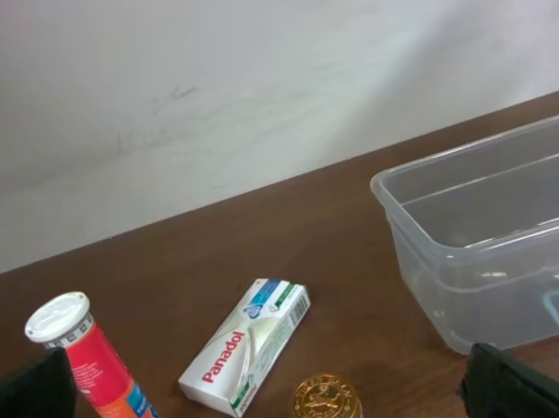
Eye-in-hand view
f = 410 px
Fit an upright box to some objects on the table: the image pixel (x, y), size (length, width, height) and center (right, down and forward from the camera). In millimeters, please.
white Panadol box: [232, 366], [117, 48, 32], [-21, 109, 319] mm

